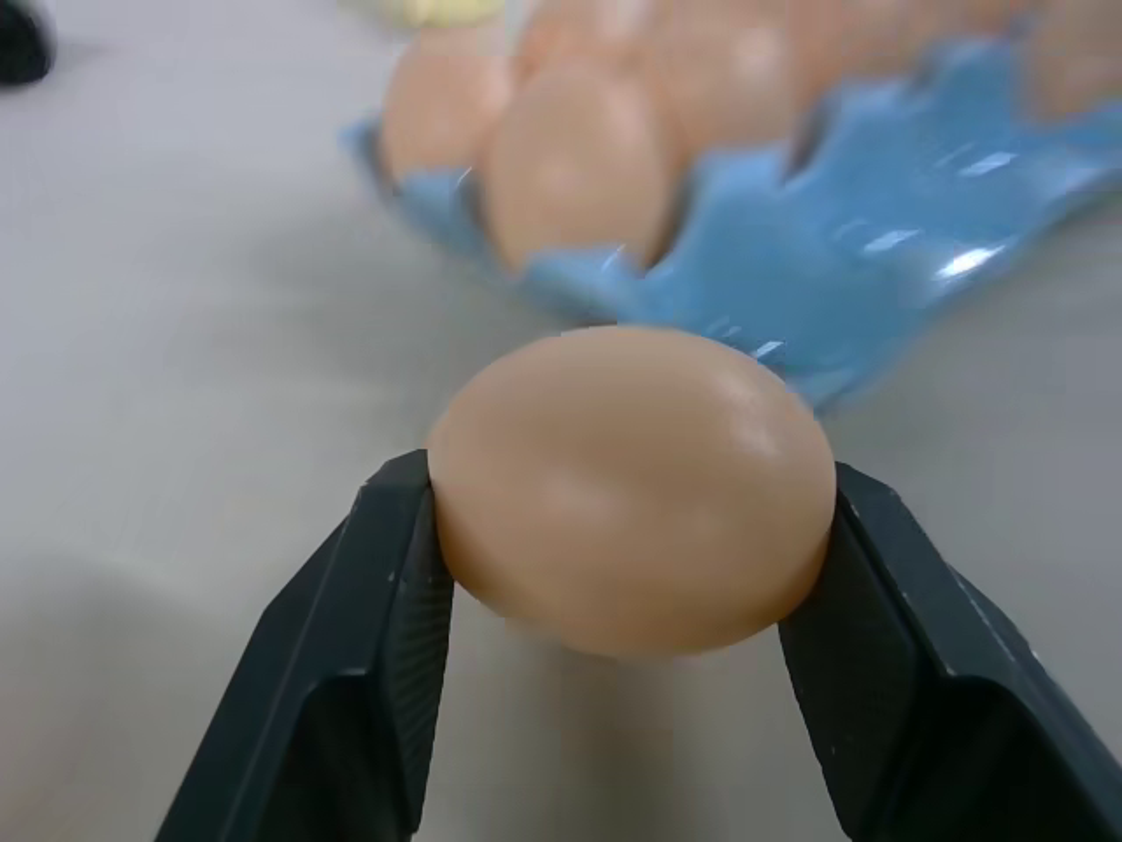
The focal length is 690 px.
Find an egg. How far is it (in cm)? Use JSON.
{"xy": [633, 481], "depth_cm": 7.3}
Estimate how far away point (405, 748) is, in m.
0.065
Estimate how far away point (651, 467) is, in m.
0.074
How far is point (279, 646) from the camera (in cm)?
6.3
